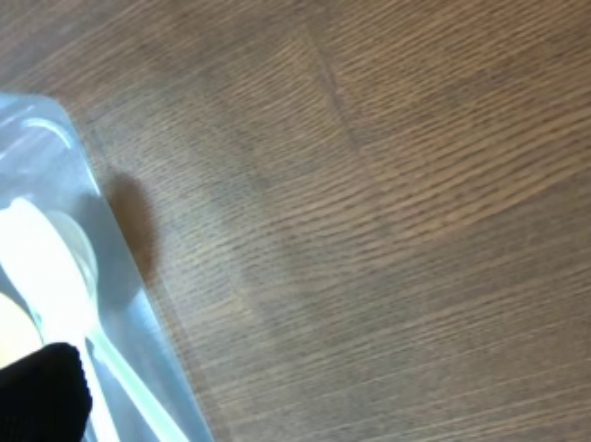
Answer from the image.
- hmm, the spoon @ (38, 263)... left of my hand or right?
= left
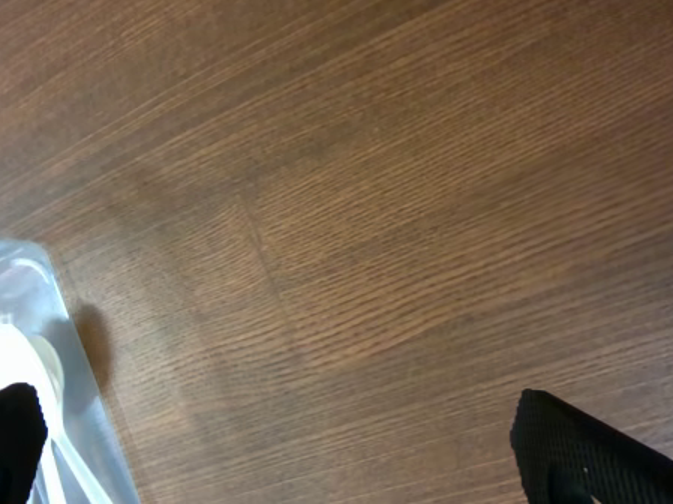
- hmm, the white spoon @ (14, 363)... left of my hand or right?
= left
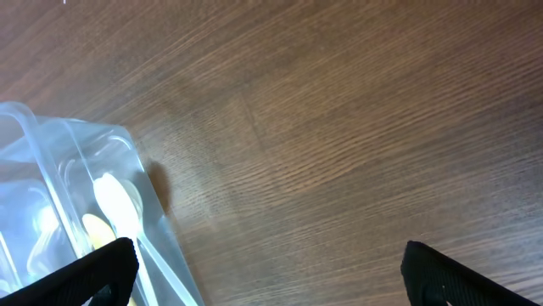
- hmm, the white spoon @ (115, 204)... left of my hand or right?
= left
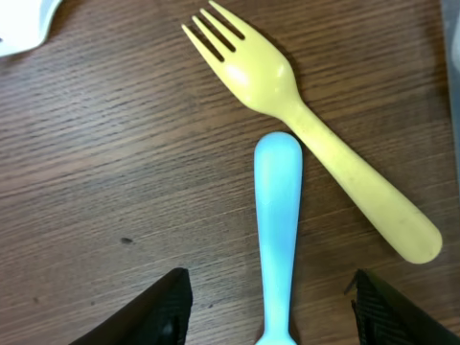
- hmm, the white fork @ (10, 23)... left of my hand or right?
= left
